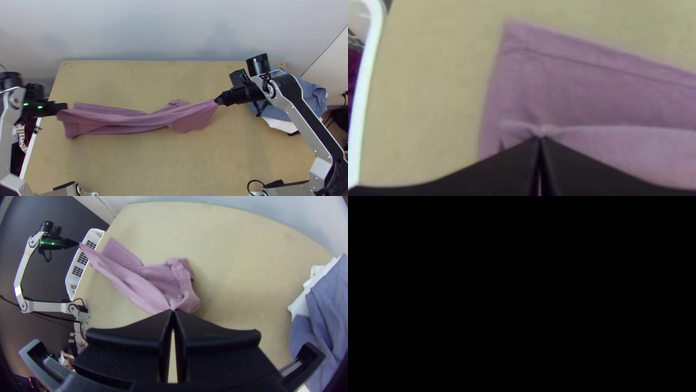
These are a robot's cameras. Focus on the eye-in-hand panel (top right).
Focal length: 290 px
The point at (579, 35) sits 294 mm from the camera.
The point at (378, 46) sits 299 mm from the camera.
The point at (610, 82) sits 286 mm from the camera.
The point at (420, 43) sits 296 mm from the camera.
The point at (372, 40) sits 298 mm from the camera.
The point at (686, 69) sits 287 mm from the camera.
